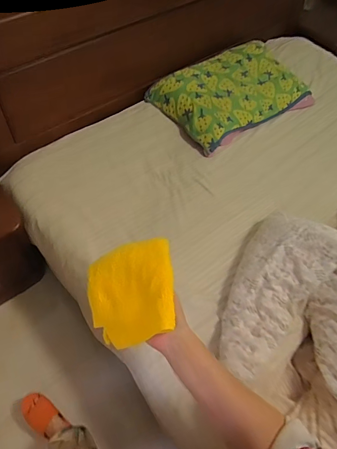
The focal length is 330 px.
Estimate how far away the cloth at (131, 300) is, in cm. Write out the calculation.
Endpoints: (131, 242), (131, 347)
Real size ≈ 17.4 cm
Size in pixels = 347 − 242 = 105 px
Depth = focal length × real size ÷ size in pixels = 330 × 17.4 ÷ 105 = 54.7 cm
